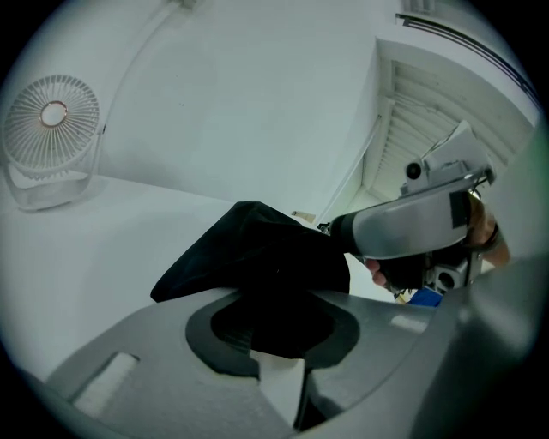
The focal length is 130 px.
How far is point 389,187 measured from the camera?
10.254ft

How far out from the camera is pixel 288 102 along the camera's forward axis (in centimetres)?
42.5

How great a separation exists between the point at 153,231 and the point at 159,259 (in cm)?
5.4

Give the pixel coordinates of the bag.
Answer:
(256, 256)

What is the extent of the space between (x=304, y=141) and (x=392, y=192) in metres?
4.47

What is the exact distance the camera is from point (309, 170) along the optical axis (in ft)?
2.79

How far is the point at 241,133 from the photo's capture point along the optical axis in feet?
1.27

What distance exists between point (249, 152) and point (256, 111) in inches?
5.90

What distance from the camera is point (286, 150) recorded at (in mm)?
590

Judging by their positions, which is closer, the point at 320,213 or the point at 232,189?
the point at 232,189

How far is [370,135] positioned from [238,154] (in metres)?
2.05

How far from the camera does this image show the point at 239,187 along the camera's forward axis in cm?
52.1

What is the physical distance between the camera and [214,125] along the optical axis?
31.7cm

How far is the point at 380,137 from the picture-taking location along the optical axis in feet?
5.79

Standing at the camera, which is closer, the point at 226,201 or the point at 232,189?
the point at 226,201

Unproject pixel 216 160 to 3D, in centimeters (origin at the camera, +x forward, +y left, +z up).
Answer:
(38.2, 18.3, 18.5)

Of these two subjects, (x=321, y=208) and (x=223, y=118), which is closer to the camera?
(x=223, y=118)

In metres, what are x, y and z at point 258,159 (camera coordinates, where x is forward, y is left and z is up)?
(0.508, 0.059, 0.240)
